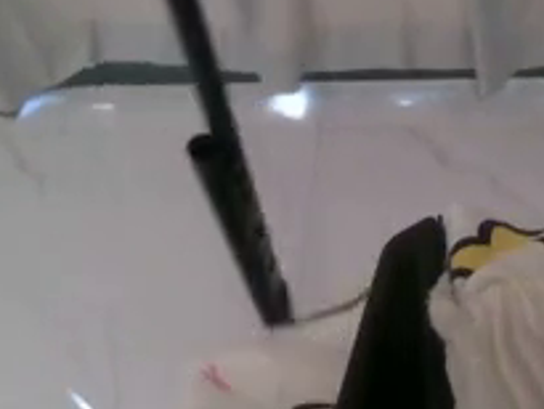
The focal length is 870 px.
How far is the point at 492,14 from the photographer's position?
1.487 metres

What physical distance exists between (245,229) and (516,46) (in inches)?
40.45

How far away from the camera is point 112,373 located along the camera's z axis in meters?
1.416

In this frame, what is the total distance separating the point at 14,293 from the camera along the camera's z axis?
154.2cm

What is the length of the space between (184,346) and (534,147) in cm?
71.2

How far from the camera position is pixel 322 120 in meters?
1.655

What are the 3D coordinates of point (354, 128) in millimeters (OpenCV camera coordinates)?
(162, -139, 1629)

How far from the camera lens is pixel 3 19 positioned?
5.442 feet

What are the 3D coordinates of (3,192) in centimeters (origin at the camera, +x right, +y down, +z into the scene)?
(-49.0, -1.8, 168.1)

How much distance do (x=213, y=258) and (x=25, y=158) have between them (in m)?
0.464

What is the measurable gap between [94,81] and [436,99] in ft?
2.238

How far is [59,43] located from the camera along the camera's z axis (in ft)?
5.738

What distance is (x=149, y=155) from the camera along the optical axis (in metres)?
1.677

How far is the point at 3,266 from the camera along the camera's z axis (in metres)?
1.577

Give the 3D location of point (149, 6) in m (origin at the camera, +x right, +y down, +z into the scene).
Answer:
(-0.214, -0.358, 1.646)

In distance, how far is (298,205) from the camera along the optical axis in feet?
5.080
